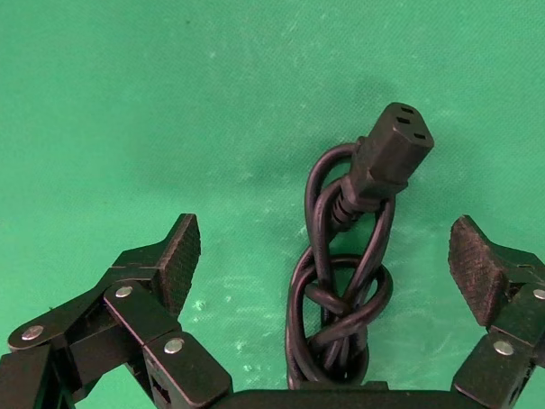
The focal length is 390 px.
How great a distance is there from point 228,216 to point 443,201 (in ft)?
0.343

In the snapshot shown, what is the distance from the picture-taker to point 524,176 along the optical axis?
0.565ft

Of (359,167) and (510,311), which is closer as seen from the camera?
(510,311)

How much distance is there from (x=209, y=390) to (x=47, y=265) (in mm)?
181

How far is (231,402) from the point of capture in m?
0.071

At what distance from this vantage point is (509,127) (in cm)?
16.8

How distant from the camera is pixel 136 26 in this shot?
0.594 feet

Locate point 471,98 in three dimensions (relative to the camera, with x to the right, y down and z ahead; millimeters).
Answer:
(88, -47, 167)

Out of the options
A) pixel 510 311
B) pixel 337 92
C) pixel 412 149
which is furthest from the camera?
pixel 337 92

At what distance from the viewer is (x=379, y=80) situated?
17.1 cm

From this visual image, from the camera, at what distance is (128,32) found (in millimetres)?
183

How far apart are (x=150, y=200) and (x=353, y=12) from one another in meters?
0.130

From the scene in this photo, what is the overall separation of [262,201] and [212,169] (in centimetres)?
2.9

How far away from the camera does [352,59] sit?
0.171 m

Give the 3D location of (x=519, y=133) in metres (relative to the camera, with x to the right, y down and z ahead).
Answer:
(0.111, -0.032, 0.168)

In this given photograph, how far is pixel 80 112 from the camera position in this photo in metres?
0.195

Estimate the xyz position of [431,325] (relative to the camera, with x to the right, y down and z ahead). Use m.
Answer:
(0.083, 0.063, 0.197)

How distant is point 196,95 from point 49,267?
0.412 feet

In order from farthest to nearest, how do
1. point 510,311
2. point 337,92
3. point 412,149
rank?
point 337,92
point 412,149
point 510,311

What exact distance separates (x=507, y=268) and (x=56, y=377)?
12.6 cm

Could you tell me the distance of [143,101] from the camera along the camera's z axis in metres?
0.189

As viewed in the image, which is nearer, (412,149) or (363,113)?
(412,149)

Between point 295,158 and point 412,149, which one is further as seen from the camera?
point 295,158
